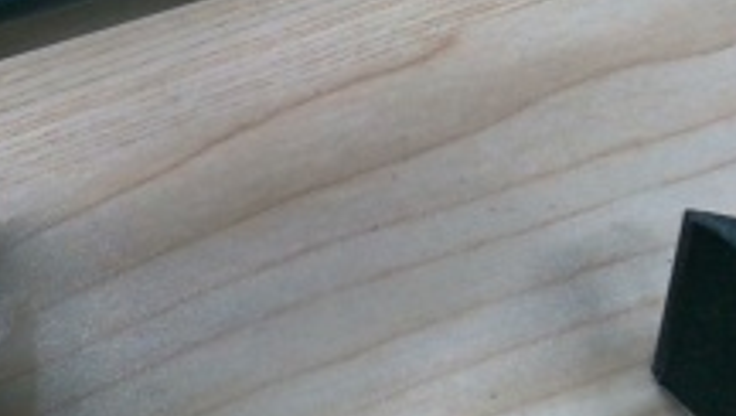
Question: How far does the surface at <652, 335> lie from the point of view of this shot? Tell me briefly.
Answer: From the lens, the surface at <652, 335> is about 0.106 m away.

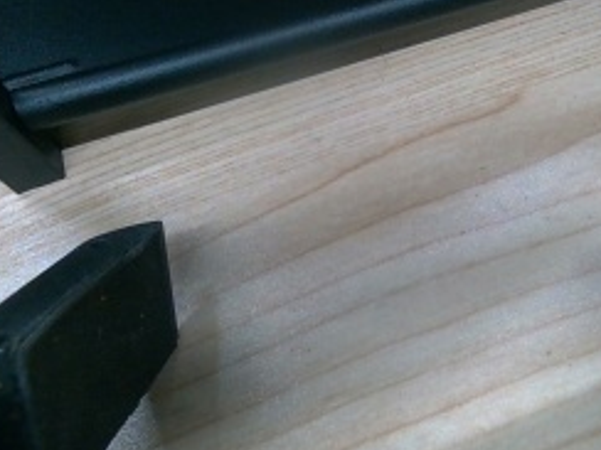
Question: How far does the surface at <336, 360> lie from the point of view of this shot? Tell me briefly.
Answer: From the lens, the surface at <336, 360> is about 0.094 m away.

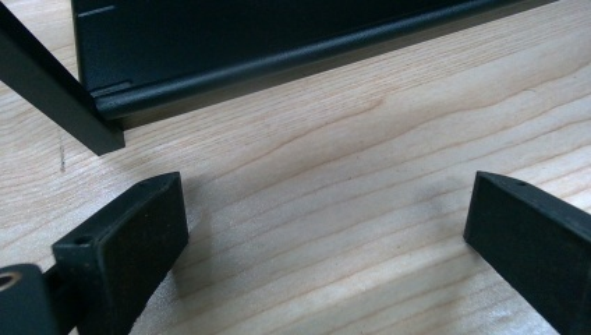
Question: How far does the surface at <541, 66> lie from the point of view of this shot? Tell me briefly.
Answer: From the lens, the surface at <541, 66> is about 0.128 m away.

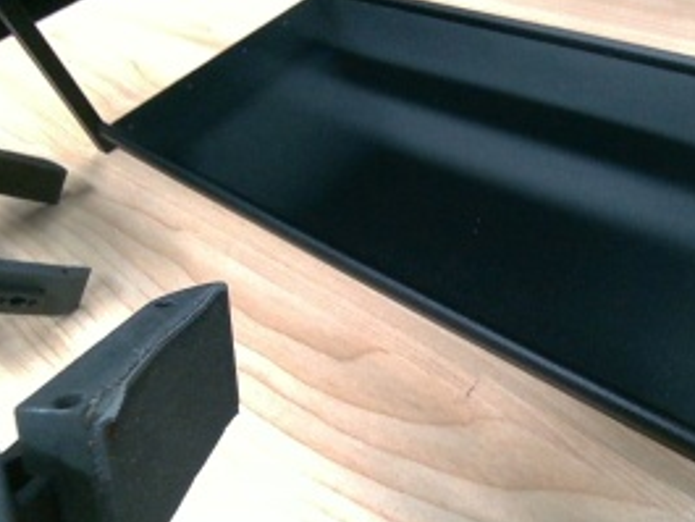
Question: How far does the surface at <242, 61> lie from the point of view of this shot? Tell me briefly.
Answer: From the lens, the surface at <242, 61> is about 0.336 m away.

